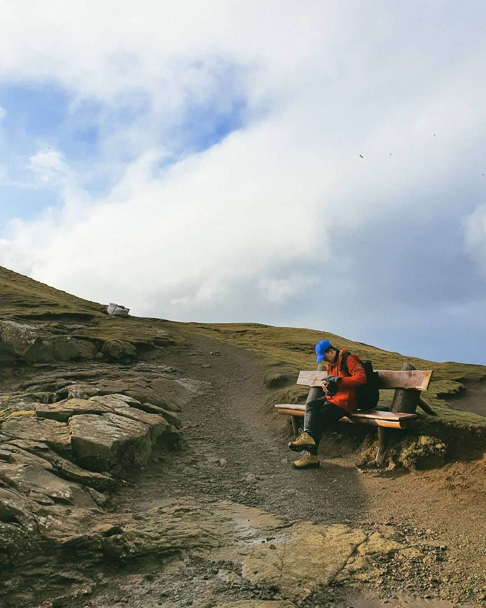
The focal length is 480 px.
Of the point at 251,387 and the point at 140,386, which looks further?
the point at 251,387

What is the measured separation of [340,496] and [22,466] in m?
4.73

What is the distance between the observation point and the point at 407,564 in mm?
5121

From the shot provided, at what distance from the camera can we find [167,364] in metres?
18.4

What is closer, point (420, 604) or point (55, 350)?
point (420, 604)

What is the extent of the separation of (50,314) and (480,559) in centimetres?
2024

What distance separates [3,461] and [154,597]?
3123mm

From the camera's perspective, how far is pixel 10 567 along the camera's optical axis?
5.00 m

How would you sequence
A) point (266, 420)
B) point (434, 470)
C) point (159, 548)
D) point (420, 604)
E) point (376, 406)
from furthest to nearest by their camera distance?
point (266, 420) > point (376, 406) > point (434, 470) > point (159, 548) > point (420, 604)

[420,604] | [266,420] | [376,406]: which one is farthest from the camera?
[266,420]

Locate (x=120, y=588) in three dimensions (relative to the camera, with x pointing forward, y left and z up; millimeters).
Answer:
(4973, 1268, -2954)

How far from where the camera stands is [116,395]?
1077 centimetres

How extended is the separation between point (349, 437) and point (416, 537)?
3635 millimetres

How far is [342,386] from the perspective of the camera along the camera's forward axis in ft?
29.1

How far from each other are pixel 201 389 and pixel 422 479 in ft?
29.5

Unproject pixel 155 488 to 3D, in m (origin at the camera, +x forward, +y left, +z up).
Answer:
(8.06, 1.47, -3.10)

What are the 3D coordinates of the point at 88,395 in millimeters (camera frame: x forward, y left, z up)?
(10922, 3523, -2087)

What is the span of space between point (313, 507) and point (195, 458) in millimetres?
3217

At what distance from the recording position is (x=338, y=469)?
869cm

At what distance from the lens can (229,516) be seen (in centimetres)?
673

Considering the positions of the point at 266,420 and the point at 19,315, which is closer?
the point at 266,420

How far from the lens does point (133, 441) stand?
8.61 metres

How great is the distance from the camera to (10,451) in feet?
22.9
